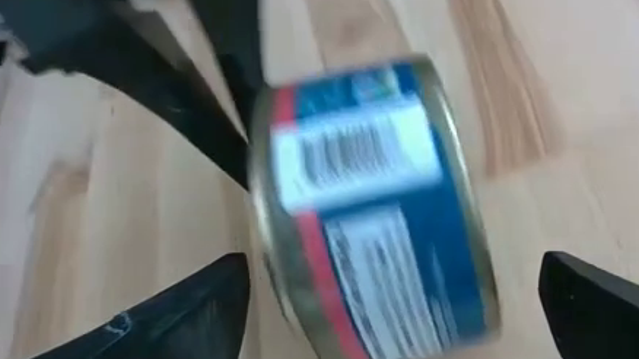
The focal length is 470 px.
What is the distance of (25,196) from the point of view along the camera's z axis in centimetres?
27.1

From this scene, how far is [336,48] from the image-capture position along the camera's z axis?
23.5cm

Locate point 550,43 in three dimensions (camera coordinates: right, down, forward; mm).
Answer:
(95, -56, 189)

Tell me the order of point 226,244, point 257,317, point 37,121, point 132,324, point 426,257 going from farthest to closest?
point 37,121 > point 226,244 > point 257,317 > point 426,257 > point 132,324

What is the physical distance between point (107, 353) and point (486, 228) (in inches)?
5.18

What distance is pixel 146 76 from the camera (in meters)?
0.136

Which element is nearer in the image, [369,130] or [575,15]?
[369,130]

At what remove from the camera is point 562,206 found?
0.156m

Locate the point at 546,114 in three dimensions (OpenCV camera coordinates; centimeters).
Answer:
(8.6, -2.5, 17.4)

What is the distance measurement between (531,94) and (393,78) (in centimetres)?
10.1

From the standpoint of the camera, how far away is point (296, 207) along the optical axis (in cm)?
9.7

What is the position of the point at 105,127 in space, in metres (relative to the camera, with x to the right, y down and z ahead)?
(-0.117, -0.028, 0.273)

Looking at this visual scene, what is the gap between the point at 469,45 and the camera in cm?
20.4

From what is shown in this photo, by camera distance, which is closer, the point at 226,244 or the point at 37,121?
the point at 226,244

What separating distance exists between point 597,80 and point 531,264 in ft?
0.255

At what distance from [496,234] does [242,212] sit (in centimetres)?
10.6

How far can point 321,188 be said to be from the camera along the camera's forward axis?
0.097 m

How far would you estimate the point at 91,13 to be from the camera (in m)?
0.121

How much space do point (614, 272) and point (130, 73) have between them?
0.154 m

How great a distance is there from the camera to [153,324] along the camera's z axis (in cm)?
7.2

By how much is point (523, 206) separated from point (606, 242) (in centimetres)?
2.9

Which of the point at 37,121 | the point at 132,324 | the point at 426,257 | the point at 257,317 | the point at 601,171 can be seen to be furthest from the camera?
the point at 37,121
